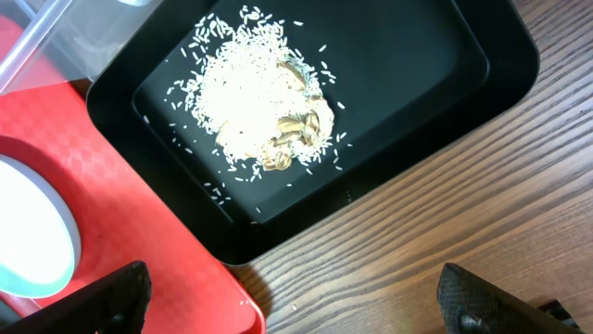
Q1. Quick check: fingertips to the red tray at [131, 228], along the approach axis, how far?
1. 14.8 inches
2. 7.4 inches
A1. 2. 7.4 inches

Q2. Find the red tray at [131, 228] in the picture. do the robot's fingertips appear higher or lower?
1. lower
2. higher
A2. 1. lower

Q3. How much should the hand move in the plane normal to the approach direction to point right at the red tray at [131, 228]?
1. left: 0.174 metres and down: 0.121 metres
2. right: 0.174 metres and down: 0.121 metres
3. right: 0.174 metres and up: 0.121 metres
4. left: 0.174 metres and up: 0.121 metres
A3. 1. left: 0.174 metres and down: 0.121 metres

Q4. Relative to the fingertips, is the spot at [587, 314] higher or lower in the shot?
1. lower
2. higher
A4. 1. lower

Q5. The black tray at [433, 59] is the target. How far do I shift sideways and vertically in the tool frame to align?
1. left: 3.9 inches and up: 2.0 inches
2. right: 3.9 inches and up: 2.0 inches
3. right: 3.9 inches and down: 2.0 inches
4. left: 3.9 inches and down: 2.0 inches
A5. 2. right: 3.9 inches and up: 2.0 inches

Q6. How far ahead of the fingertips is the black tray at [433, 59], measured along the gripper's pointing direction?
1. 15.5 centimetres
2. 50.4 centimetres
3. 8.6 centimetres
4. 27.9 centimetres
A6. 1. 15.5 centimetres

